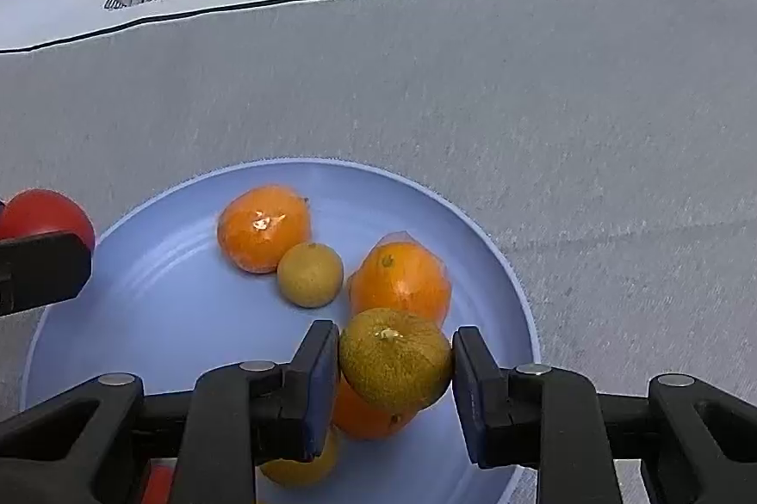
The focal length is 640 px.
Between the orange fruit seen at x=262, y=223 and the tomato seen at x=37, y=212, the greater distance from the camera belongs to the orange fruit.
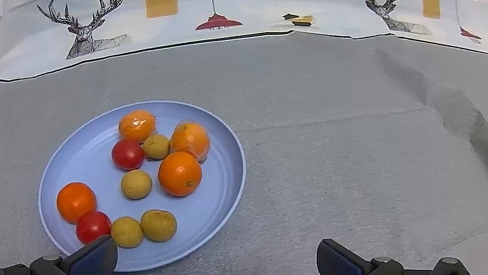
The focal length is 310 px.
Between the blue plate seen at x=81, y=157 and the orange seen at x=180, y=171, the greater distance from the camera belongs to the blue plate.
